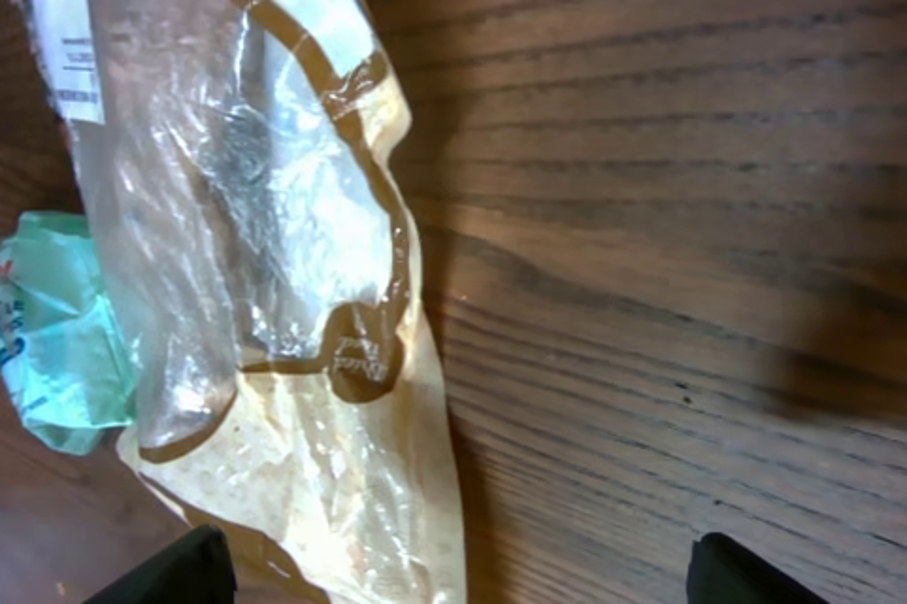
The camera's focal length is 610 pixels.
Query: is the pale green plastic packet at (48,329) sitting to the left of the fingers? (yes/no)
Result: yes
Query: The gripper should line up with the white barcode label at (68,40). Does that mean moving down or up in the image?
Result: up
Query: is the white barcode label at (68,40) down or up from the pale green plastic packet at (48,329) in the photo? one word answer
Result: up
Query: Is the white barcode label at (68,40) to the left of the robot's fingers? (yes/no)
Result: yes
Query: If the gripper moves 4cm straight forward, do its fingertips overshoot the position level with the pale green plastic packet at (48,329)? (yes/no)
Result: no
